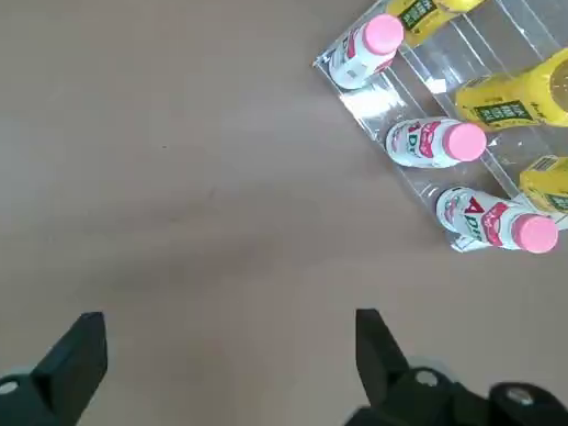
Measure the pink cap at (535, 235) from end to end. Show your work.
Real size ≈ 3.9 cm
Edge pixels: (535, 214), (535, 253)
Size in pixels = 253 - 214 = 39 px
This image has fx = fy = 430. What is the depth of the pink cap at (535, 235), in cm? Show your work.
Depth = focal length · real size / size in pixels = 430 · 3.9 / 39 = 43.0 cm
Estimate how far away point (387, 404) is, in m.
0.087
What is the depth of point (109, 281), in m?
0.651
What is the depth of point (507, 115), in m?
0.434
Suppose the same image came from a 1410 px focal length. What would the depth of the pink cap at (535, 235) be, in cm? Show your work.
Depth = focal length · real size / size in pixels = 1410 · 3.9 / 39 = 141.0 cm
